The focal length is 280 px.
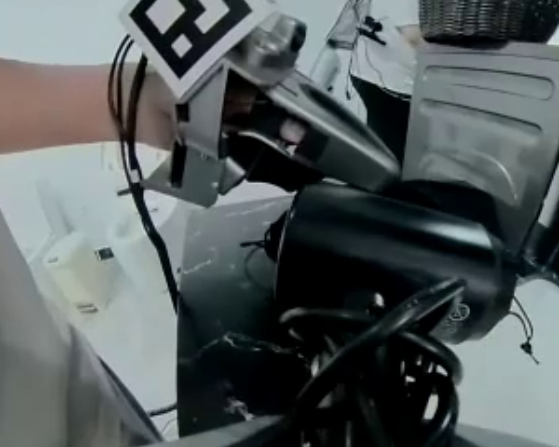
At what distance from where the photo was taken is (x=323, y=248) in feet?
0.402

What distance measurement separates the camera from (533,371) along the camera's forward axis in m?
0.145

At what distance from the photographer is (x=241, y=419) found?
0.146m

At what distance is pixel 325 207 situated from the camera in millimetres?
129

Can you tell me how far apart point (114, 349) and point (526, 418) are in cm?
175.0

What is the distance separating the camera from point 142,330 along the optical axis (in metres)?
1.492

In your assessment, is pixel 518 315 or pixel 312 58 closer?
pixel 518 315

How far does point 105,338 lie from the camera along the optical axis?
58.04 inches

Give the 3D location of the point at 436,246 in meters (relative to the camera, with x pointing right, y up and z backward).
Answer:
(0.070, -0.009, -0.114)

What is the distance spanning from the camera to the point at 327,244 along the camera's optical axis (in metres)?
0.122

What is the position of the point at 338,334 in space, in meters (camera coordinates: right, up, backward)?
(0.022, -0.044, -0.104)

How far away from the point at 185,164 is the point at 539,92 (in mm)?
612

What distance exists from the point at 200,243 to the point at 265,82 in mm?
223

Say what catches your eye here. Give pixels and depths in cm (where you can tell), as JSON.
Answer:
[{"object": "coiled cord", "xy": [377, 390]}, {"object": "dryer", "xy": [386, 259], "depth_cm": 11.6}]

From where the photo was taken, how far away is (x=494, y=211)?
1.185ft

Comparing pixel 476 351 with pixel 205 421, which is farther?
pixel 476 351

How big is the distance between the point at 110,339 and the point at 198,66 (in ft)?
5.727

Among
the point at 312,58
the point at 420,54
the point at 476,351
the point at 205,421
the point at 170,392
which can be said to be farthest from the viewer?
the point at 312,58
